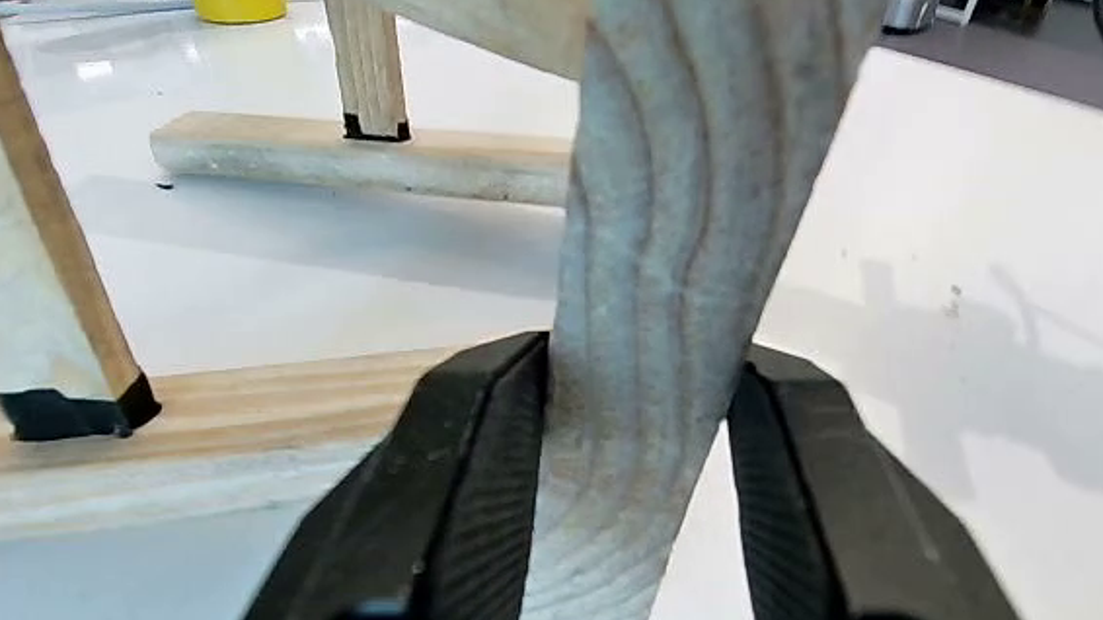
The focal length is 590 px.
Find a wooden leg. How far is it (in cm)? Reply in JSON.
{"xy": [363, 30], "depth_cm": 26.8}
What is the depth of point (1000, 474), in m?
0.217
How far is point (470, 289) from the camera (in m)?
0.253
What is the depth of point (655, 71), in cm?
6.5
